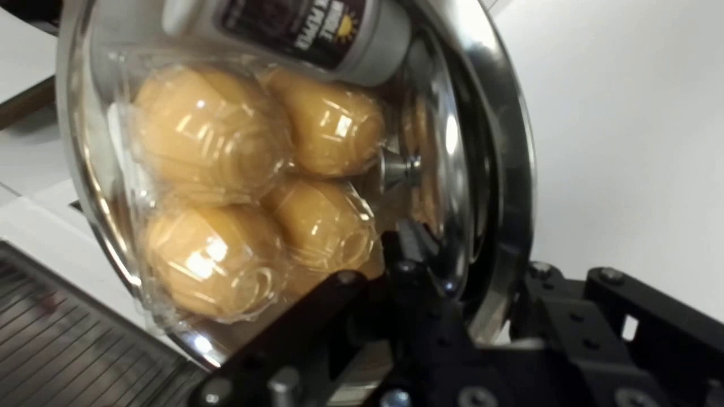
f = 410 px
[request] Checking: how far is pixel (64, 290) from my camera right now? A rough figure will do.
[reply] 34cm.
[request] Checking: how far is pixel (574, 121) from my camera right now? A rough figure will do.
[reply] 43cm.
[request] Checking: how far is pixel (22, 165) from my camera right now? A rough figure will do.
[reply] 86cm.
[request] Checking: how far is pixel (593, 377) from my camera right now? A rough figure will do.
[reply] 8cm.
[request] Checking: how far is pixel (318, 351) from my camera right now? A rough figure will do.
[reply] 10cm.
